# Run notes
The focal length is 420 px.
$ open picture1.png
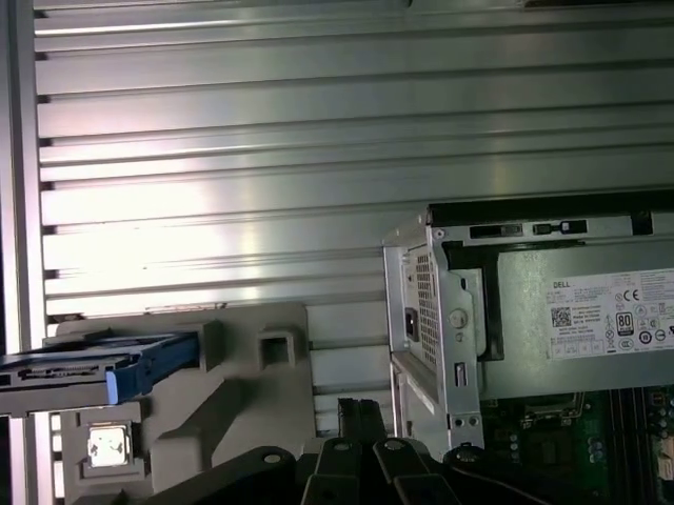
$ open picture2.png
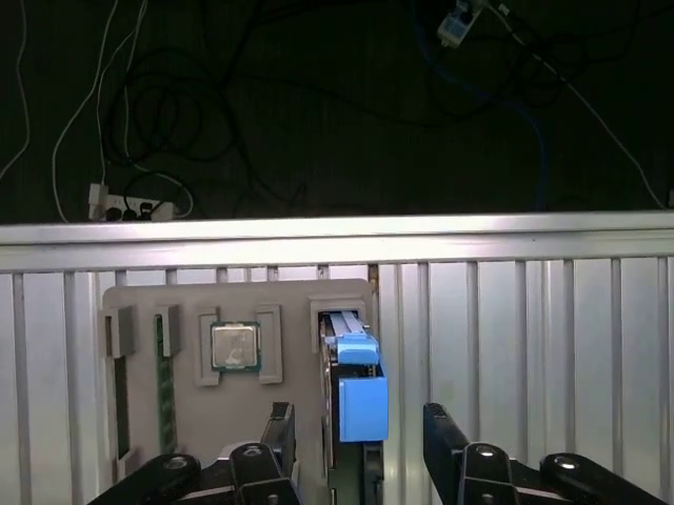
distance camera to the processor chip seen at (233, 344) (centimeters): 31.2
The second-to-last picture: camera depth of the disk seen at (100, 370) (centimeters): 21.4
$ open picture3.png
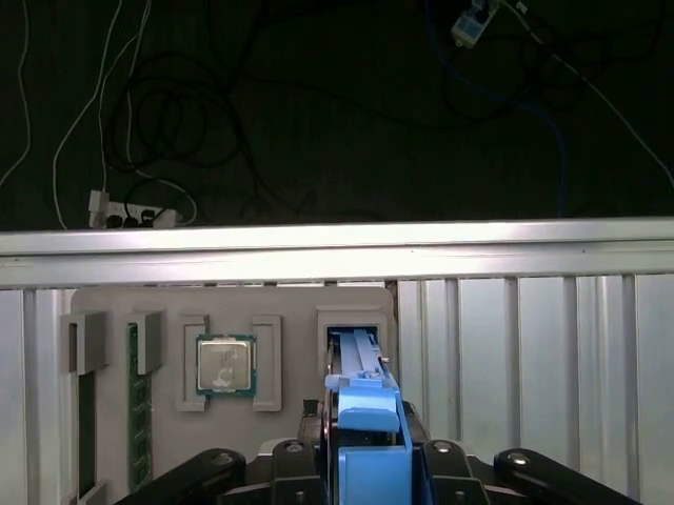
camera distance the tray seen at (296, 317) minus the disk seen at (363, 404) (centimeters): 13.8
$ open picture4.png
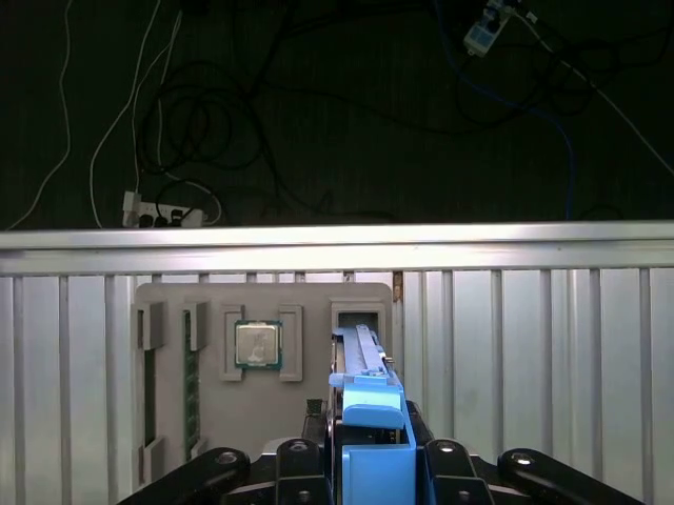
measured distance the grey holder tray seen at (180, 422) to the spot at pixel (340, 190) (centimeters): 91.9
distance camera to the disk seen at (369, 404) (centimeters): 13.3
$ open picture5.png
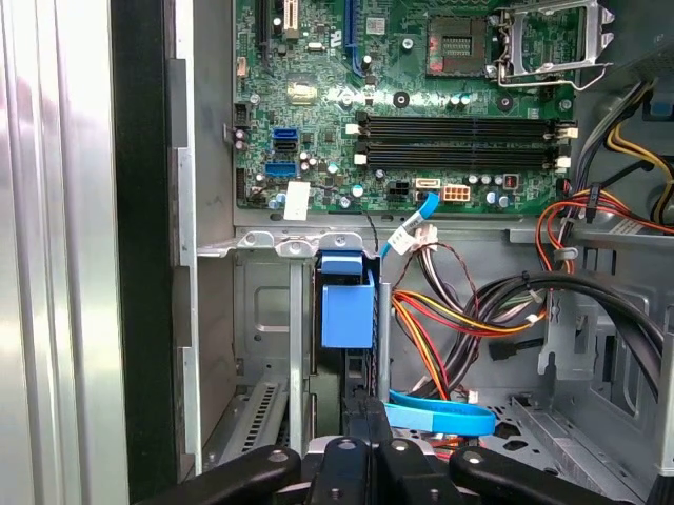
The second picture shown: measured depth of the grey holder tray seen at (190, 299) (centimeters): 32.2
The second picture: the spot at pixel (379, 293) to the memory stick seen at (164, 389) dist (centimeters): 17.9
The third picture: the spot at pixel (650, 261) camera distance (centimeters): 28.2
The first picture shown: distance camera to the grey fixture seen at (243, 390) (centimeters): 36.3
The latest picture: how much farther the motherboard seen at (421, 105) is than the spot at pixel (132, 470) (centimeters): 13.8
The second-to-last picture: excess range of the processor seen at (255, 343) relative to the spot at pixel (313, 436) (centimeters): 19.9
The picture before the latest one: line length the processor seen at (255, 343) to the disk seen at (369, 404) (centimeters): 20.6
